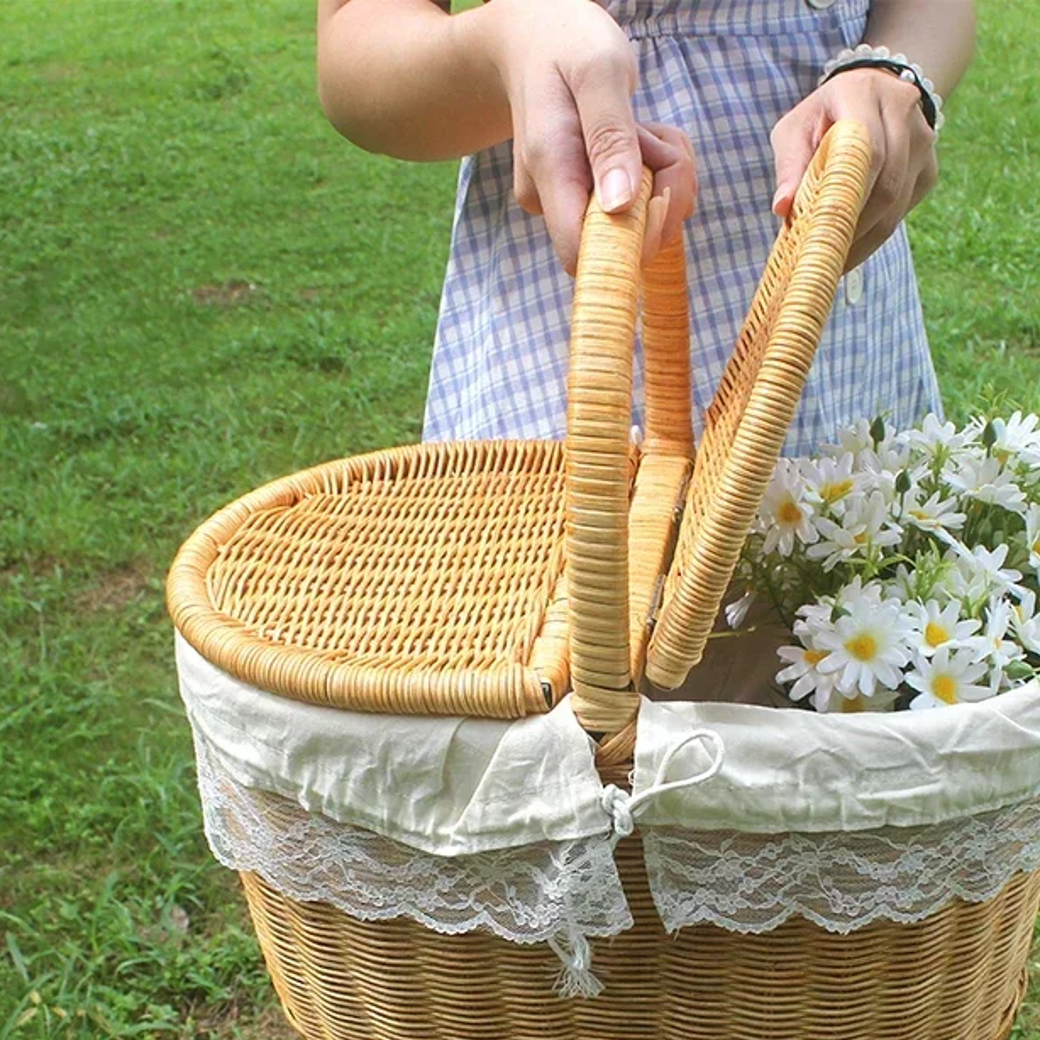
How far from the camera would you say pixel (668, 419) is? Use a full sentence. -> Along the camera's viewing axis, pixel (668, 419) is 1162mm out.
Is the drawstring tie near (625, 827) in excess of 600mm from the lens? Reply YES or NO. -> YES
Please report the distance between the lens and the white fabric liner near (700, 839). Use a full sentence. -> The white fabric liner near (700, 839) lies at roughly 973mm from the camera.
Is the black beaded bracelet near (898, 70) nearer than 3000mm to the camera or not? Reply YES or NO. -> YES
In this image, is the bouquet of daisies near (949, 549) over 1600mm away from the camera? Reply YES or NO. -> NO
